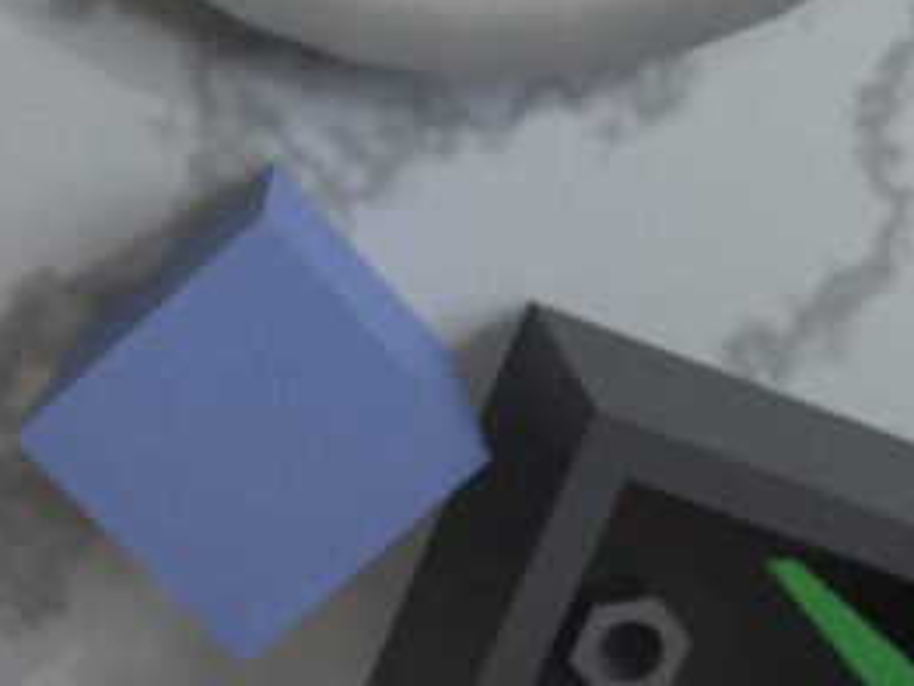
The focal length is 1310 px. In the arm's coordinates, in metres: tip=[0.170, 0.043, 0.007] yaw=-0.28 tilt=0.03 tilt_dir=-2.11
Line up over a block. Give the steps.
Block: at (257, 418)
Spot straight below the gripper: (253, 376)
Gap right in the picture ≈ 0.001 m
Gap up in the picture ≈ -0.007 m
Picture right, in the arm's axes = (cos(yaw), sin(yaw)) = (cos(-0.28), sin(-0.28)) = (0.961, -0.276)
Picture up, in the arm's axes = (-sin(yaw), cos(yaw)) = (0.276, 0.961)
Move = gap right · picture right + gap up · picture up = 0.001 · (0.961, -0.276) + (-0.007) · (0.276, 0.961) = (-0.001, -0.007) m
New position = tip + move = (0.170, 0.043) + (-0.001, -0.007) = (0.169, 0.036) m
Length of the move = √((-0.001)² + (-0.007)²) = 0.007 m
Already lined up (within 0.02 m)? 0.007 < 0.02, so yes
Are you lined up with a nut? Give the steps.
Nut: at (635, 663)
Spot straight below the gripper: (253, 376)
Gap right in the picture ≈ 0.067 m
Gap up in the picture ≈ -0.071 m
Picture right, in the arm's axes = (cos(yaw), sin(yaw)) = (cos(-0.28), sin(-0.28)) = (0.961, -0.276)
Picture up, in the arm's axes = (-sin(yaw), cos(yaw)) = (0.276, 0.961)
Move = gap right · picture right + gap up · picture up = 0.067 · (0.961, -0.276) + (-0.071) · (0.276, 0.961) = (0.045, -0.087) m
New position = tip + move = (0.170, 0.043) + (0.045, -0.087) = (0.215, -0.044) m
Length of the move = √(0.045² + (-0.087)²) = 0.098 m
Lined up (within 0.02 m)? 0.098 ≥ 0.02, so no
